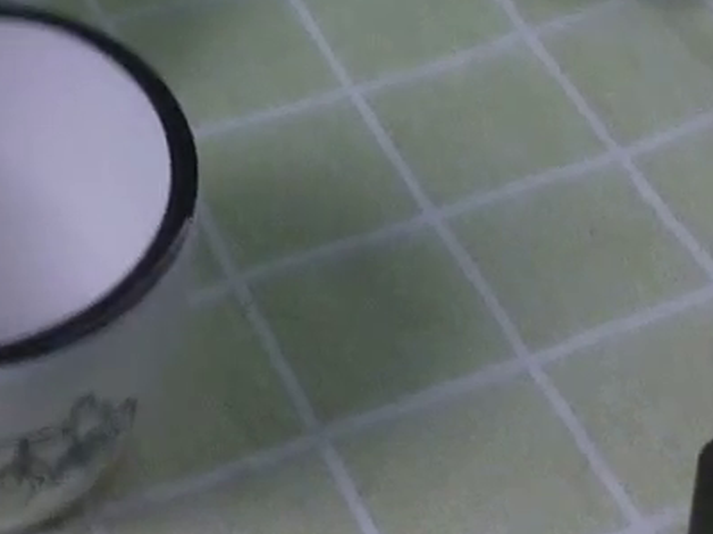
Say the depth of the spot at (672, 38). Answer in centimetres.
38.5 centimetres.

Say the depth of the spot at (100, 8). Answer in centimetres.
37.4 centimetres.

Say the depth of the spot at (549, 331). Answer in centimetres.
33.3 centimetres.

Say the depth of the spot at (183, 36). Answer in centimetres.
37.1 centimetres.

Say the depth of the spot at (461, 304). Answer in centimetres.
33.5 centimetres.

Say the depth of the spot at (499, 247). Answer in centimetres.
34.4 centimetres.

